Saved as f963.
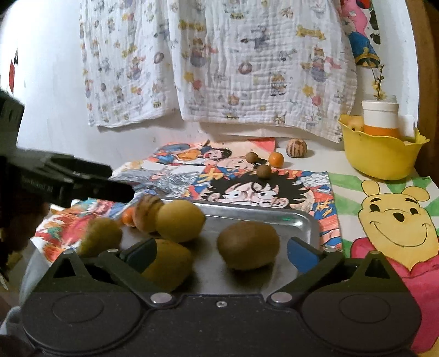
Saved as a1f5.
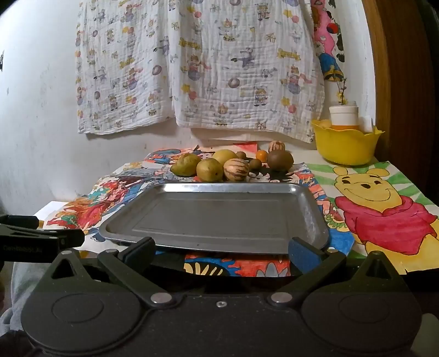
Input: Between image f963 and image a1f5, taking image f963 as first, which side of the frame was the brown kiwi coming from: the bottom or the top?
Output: the bottom
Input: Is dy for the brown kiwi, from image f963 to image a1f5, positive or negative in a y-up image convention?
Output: positive
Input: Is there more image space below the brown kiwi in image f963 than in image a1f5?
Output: no
